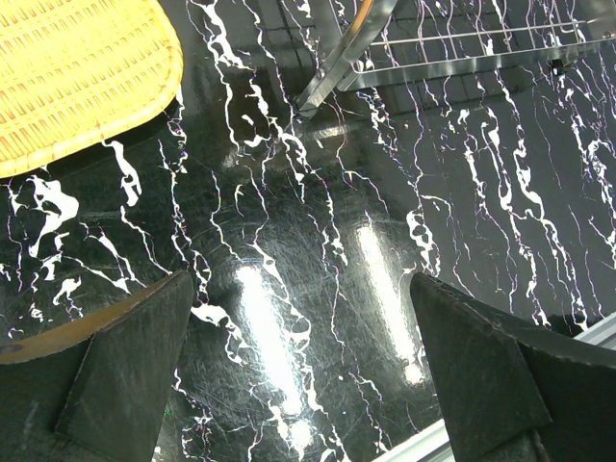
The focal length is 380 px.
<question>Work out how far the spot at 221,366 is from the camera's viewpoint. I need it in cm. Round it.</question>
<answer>30 centimeters</answer>
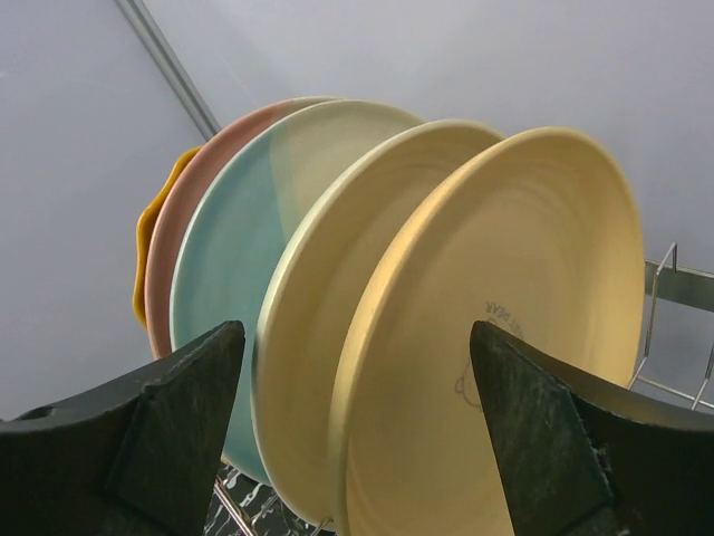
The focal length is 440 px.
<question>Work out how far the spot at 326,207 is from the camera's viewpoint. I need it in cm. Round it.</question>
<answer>15 centimeters</answer>
